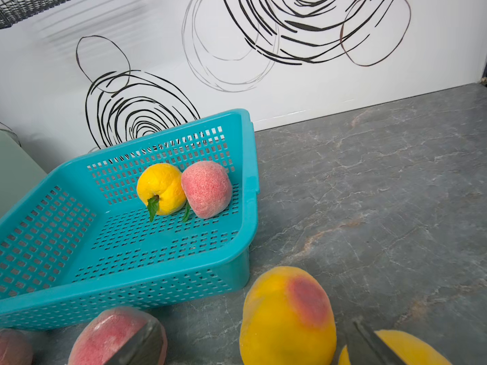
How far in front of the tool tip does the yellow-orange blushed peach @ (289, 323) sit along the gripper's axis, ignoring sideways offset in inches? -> Roughly 1.3 inches.
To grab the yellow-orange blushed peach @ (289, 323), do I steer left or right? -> For the yellow-orange blushed peach @ (289, 323), it's right.
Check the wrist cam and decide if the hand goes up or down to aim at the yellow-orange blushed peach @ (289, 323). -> It's down.
